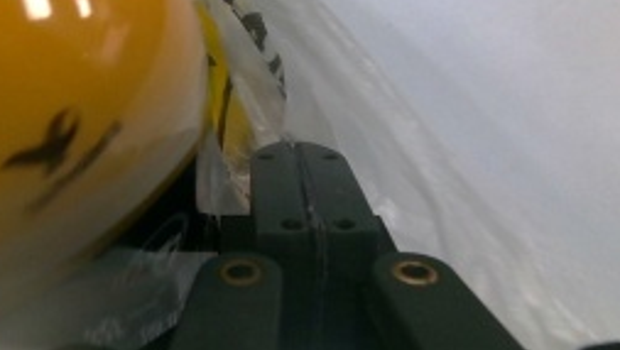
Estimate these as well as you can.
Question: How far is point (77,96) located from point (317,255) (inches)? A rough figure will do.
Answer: 2 in

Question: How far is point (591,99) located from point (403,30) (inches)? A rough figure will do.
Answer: 3 in

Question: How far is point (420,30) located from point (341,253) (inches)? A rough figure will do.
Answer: 6 in

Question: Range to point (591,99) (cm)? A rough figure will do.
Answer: 19 cm

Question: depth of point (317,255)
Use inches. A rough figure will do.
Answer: 3 in

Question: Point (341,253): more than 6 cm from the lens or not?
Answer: Yep

